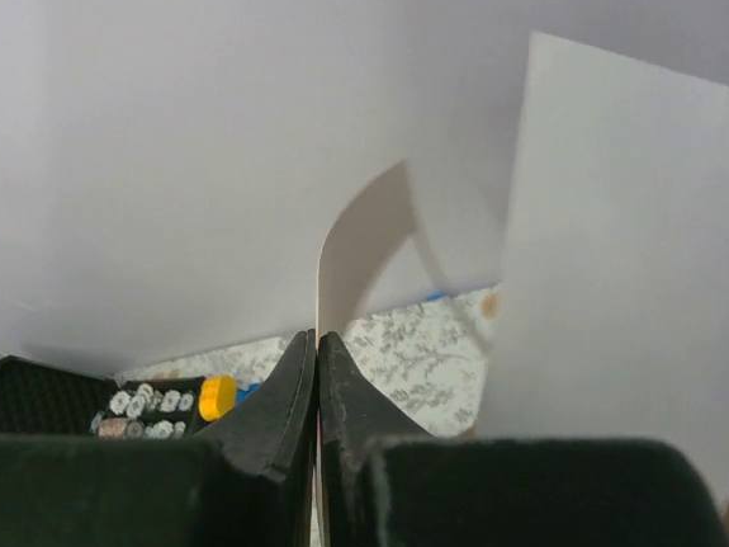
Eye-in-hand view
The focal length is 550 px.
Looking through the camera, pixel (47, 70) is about 48 centimetres away.
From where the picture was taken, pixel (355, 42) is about 45 centimetres away.
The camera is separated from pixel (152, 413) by 84 centimetres.
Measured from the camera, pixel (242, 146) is 55 centimetres away.
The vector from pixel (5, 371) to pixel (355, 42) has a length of 82 centimetres.
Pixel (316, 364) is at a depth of 12 centimetres.
